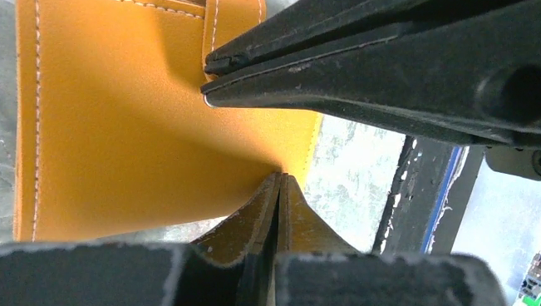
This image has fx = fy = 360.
The estimated depth of the spot at 221,175 from the camera is 13.0 cm.
Depth comparison of the spot at 281,147 and the spot at 340,287: the farther is the spot at 281,147.
The spot at 199,176 appears at a camera distance of 12.5 cm.
As for the spot at 470,295 and the spot at 536,165, the farther away is the spot at 536,165.
The z-distance from the camera to the spot at 318,16 is 6.9 cm.
